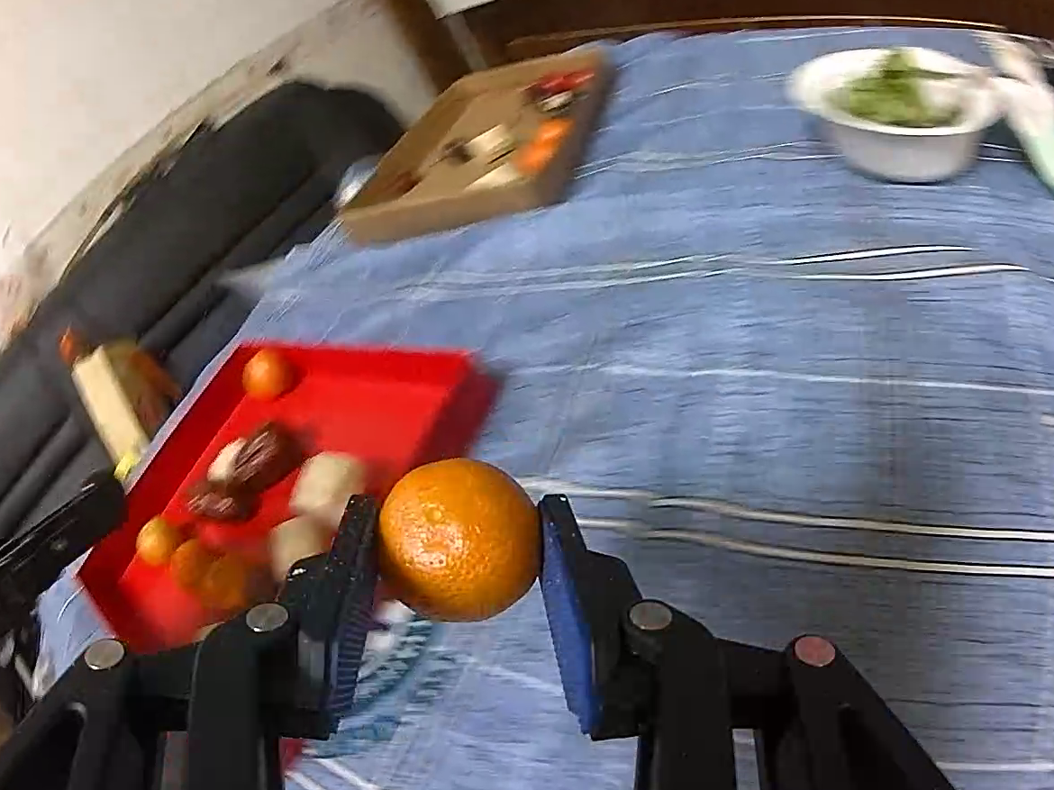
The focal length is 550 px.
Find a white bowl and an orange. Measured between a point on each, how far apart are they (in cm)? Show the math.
White bowl: at (888, 150), depth ≈ 23.1 cm
Orange: at (458, 524), depth ≈ 9.8 cm
Gap in the image plane ≈ 29.2 cm
Depth gap = 23.1 - 9.8 = 13.3 cm
Total distance = sqrt(gap in the image plane^2 + depth gap^2) = sqrt(29.2^2 + 13.3^2) = 32.1 cm
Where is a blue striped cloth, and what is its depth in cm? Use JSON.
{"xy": [883, 419], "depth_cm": 17.8}
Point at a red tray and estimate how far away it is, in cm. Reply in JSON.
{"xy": [387, 406], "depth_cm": 32.9}
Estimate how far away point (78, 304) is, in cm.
100.8
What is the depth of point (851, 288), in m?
0.225
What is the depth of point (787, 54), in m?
0.406
